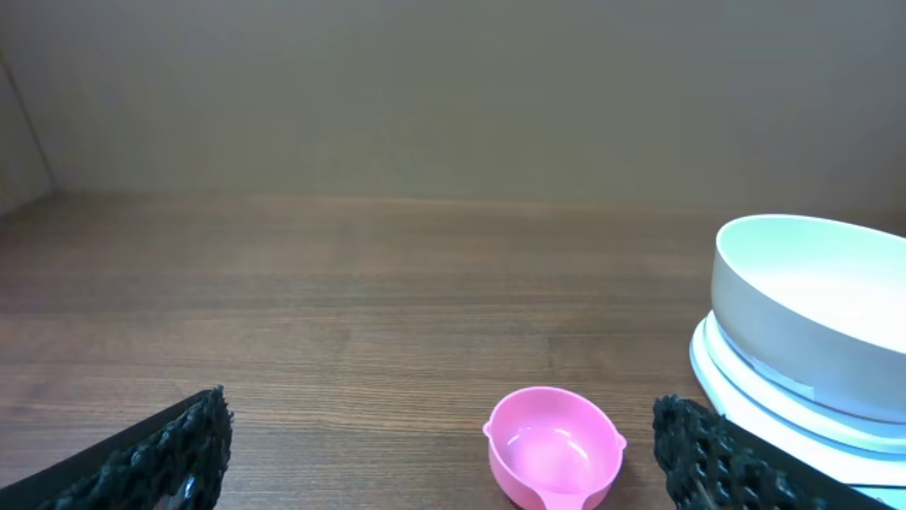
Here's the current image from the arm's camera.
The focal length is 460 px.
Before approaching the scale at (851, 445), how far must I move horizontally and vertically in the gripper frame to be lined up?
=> 9.0 in right and 5.5 in down
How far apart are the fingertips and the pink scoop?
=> 8.4 in
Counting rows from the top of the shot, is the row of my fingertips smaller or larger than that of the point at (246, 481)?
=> smaller
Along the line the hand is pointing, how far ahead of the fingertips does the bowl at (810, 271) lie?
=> 9.6 in
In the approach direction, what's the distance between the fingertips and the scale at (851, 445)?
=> 4.6 in
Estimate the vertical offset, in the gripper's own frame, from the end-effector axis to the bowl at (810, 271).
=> 3.7 in down
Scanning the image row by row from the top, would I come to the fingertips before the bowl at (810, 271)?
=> no
